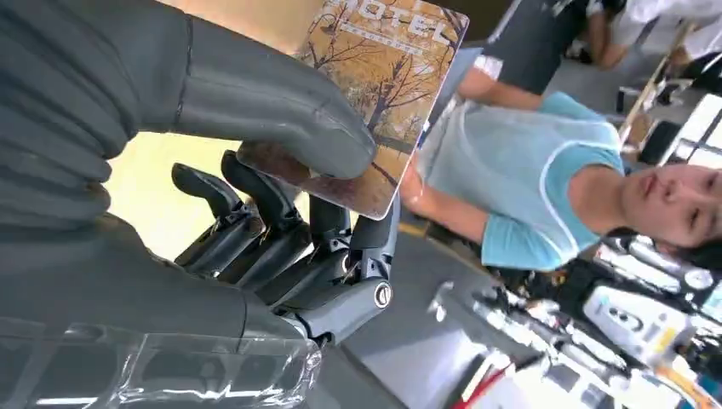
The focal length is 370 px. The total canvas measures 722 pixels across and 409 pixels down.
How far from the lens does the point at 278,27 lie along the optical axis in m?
0.367

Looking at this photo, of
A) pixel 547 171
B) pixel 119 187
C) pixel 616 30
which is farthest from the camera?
pixel 616 30

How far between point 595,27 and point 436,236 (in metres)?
1.774

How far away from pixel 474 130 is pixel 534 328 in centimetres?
144.2

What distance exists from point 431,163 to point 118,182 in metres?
0.754

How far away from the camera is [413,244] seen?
2.681 metres

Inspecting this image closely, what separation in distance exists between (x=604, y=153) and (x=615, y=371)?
4.768 ft

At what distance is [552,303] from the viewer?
6.146 feet

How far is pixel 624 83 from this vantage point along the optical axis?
2397mm

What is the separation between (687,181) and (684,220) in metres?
0.065

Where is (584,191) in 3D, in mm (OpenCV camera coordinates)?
(444, -32, 729)

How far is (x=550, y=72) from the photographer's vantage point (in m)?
2.924

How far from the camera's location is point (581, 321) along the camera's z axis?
1.748m

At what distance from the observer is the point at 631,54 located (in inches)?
93.15

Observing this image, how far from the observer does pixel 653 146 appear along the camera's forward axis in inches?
92.24

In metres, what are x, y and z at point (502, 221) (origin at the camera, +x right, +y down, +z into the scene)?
(0.297, 0.029, 0.774)

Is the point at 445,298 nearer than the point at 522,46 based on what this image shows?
No

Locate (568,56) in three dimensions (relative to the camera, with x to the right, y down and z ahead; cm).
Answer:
(165.2, -120.4, 292.0)

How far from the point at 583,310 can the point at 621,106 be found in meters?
1.499

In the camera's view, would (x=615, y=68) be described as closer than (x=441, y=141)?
No

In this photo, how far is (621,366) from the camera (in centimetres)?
169.8

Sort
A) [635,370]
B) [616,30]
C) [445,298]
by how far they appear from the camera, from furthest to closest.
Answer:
[445,298] > [616,30] > [635,370]

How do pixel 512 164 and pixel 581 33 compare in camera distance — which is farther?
pixel 581 33
